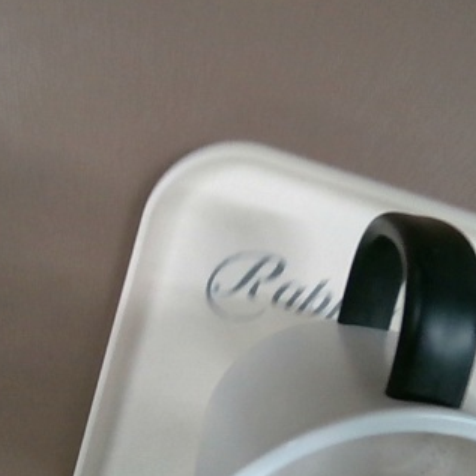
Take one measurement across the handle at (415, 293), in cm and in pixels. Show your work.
Physical span ≈ 3.9 cm
Opposite edges: (392, 398), (432, 218)
Span in the image = √((432 − 392)² + (398 − 218)²) = 184 px
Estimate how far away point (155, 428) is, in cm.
23.0
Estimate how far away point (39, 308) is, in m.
0.22
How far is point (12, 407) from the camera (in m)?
0.23
